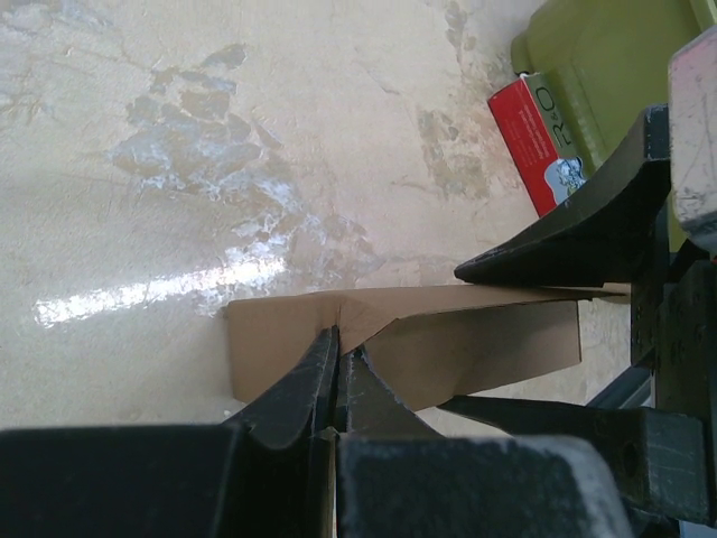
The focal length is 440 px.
Would you say point (669, 21) is behind point (440, 302), depth-wise, from the camera's view? yes
the camera and point (604, 391) less than 0.2 meters apart? no
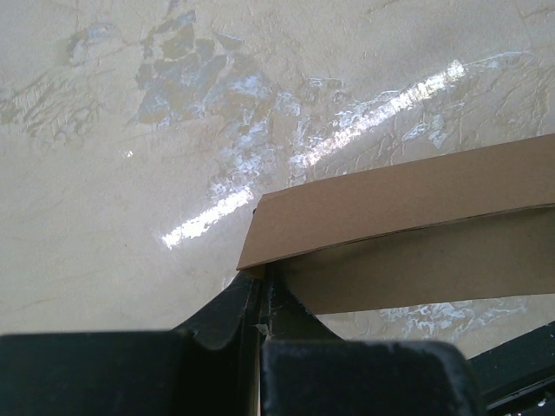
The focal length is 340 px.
Would you say point (148, 234) is behind point (540, 75), depth-wise, from the camera's view? yes
the camera and point (534, 380) less than 0.1 meters apart? no
